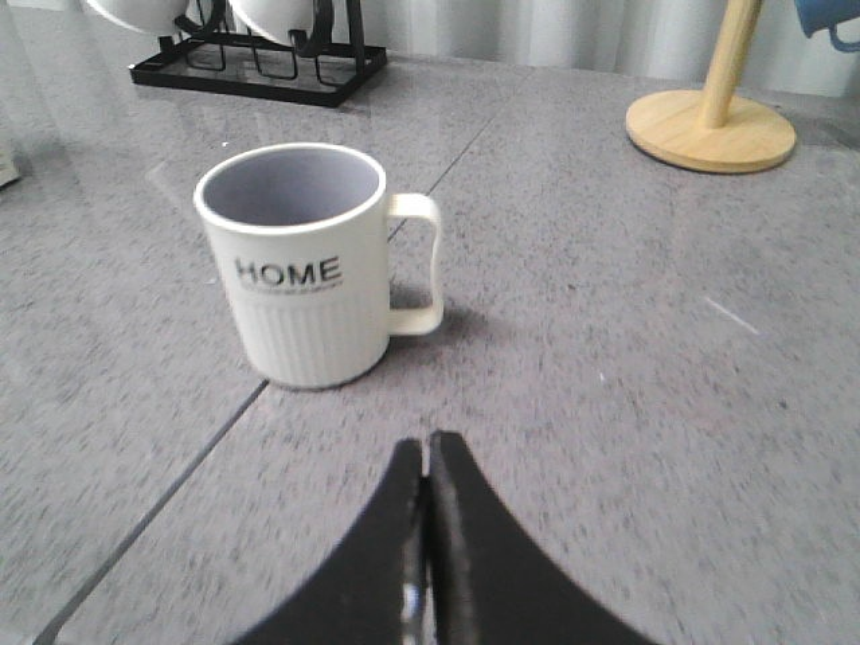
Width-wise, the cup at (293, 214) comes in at 4.0 inches.
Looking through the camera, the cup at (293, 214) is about 13.1 inches away.
